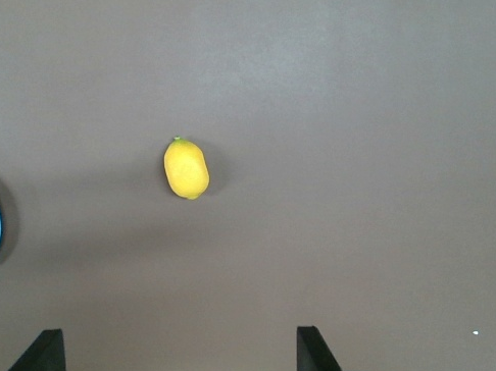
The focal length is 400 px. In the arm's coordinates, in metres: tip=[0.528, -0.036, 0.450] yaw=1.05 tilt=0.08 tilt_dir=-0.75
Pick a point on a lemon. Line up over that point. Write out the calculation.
Lemon: at (185, 168)
Spot straight below the gripper: (202, 177)
Offset right in the picture ≈ -0.024 m
Offset up in the picture ≈ 0.013 m
Picture right, in the arm's axes = (cos(yaw), sin(yaw)) = (cos(1.05), sin(1.05)) = (0.498, 0.867)
Picture up, in the arm's axes = (-sin(yaw), cos(yaw)) = (-0.867, 0.498)
Move = offset right × picture right + offset up × picture up = -0.024 × (0.498, 0.867) + 0.013 × (-0.867, 0.498) = (-0.023, -0.014) m
New position = tip + move = (0.528, -0.036) + (-0.023, -0.014) = (0.505, -0.050) m
Length of the move = √((-0.023)² + (-0.014)²) = 0.027 m
Lined up to begin with (within 0.02 m)? 0.027 ≥ 0.02, so no
